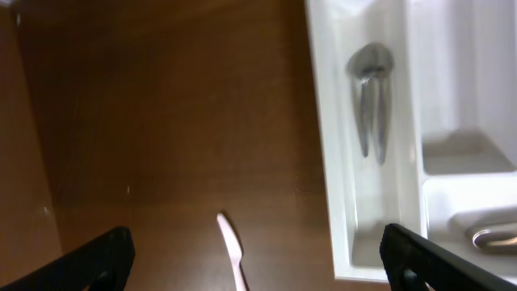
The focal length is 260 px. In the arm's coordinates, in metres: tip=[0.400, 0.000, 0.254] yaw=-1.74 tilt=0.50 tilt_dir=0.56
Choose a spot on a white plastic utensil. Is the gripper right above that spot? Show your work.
White plastic utensil: pixel (229, 234)
Going straight down, the gripper lands at: (323, 161)
Gap right in the picture: about -0.143 m
Gap up in the picture: about -0.130 m
Picture right, in the arm's axes = (cos(yaw), sin(yaw)) = (cos(-1.74), sin(-1.74)) = (-0.168, -0.986)
Picture up, in the arm's axes = (-sin(yaw), cos(yaw)) = (0.986, -0.168)
Move = gap right * picture right + gap up * picture up = -0.143 * (-0.168, -0.986) + (-0.130) * (0.986, -0.168) = (-0.104, 0.163) m
New position = tip + move = (0.400, 0.000) + (-0.104, 0.163) = (0.296, 0.163) m
Length of the move = sqrt((-0.104)^2 + 0.163^2) = 0.193 m
Lined up (within 0.02 m)? 0.193 >= 0.02, so no
